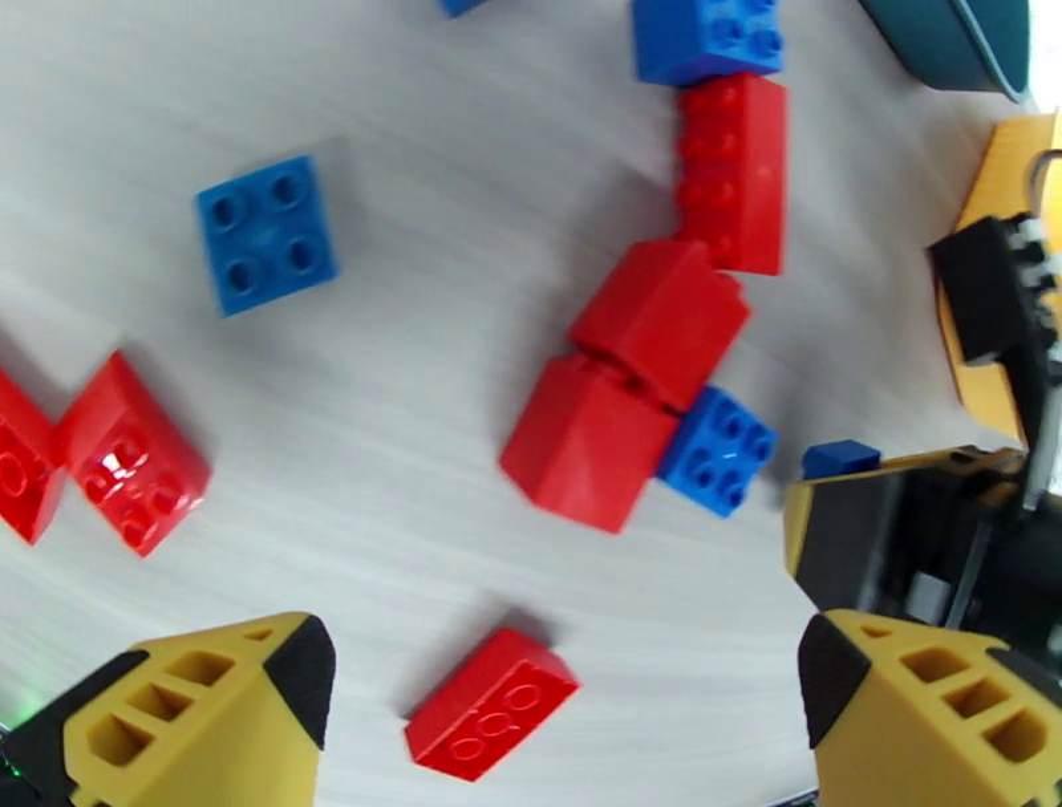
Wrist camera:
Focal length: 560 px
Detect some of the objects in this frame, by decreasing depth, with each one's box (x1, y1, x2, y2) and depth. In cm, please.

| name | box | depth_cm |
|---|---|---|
| blue toy brick | [802, 439, 881, 480] | 19.4 |
| red toy brick | [405, 628, 579, 782] | 17.2 |
| blue toy brick | [657, 386, 777, 518] | 15.9 |
| red toy brick | [677, 73, 787, 275] | 15.1 |
| red toy brick | [569, 240, 751, 413] | 15.0 |
| red toy brick | [500, 353, 678, 532] | 15.0 |
| blue toy brick | [632, 0, 785, 88] | 13.7 |
| blue toy brick | [196, 157, 339, 316] | 11.5 |
| red toy brick | [58, 352, 210, 556] | 11.0 |

